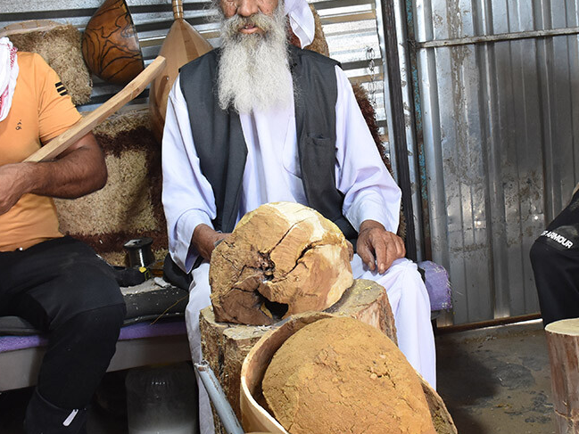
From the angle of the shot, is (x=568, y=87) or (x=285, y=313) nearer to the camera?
(x=285, y=313)

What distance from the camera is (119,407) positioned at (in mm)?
3807

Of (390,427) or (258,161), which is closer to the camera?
(390,427)

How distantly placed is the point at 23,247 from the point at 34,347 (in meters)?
0.43

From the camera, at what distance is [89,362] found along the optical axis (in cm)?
292

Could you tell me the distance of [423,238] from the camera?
4.42 metres

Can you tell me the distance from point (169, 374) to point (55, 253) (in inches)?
25.9

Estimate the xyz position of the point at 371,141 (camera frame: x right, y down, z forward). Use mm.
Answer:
(338, -311, 3218)

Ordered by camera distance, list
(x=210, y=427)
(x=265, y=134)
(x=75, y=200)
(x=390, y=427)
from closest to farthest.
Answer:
(x=390, y=427), (x=210, y=427), (x=265, y=134), (x=75, y=200)

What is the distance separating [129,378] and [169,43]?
1642 mm

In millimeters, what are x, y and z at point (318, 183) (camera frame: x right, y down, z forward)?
(115, -135, 3137)

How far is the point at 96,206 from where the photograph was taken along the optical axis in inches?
149

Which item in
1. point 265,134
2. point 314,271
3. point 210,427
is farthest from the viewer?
point 265,134

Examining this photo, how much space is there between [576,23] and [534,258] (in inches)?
79.7

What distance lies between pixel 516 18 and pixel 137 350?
106 inches

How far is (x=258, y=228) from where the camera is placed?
2.02m

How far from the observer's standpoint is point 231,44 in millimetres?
3192

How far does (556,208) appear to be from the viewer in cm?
446

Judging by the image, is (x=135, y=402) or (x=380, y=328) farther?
(x=135, y=402)

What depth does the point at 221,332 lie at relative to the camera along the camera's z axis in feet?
6.59

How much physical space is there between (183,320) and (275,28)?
122 centimetres

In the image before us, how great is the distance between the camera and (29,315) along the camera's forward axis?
3065mm

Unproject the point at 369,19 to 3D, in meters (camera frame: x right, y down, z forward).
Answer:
(0.44, -1.09, 4.29)
